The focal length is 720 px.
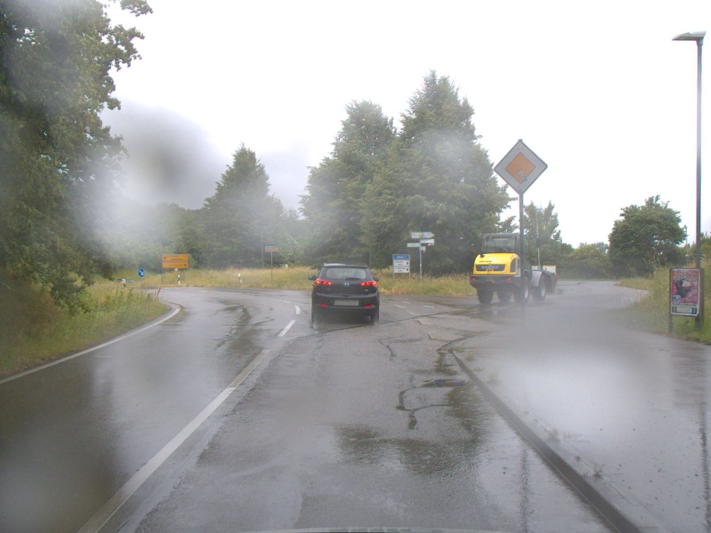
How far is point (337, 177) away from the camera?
50.8 m

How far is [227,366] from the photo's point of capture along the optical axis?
1086 cm

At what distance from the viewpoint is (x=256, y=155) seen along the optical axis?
69.1 metres

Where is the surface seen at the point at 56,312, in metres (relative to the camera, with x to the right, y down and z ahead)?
(-7.59, 1.12, 18.17)

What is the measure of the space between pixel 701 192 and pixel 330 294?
8230mm

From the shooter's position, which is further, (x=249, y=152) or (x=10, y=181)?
(x=249, y=152)

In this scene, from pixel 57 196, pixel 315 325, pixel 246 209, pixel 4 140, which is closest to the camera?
pixel 4 140

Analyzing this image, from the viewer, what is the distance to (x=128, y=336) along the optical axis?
15.1m

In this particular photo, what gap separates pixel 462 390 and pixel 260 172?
60.9 metres

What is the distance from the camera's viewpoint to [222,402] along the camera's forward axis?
325 inches

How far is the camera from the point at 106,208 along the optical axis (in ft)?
55.8

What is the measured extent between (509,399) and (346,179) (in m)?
42.7

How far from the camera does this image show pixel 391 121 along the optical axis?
51424mm

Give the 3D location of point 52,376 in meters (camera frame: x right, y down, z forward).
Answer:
(-4.22, 1.47, 9.96)

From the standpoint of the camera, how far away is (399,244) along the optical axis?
41.4 metres

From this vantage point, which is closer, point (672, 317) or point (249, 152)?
point (672, 317)

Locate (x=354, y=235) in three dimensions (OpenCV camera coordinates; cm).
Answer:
(-6, -200, 4878)

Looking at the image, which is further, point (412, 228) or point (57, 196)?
point (412, 228)

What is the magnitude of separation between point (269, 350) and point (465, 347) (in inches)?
137

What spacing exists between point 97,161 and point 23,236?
183 inches

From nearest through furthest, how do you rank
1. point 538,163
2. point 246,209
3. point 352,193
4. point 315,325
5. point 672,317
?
point 538,163
point 672,317
point 315,325
point 352,193
point 246,209

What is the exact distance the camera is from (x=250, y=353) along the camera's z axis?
484 inches

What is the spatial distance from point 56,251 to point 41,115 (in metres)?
4.37
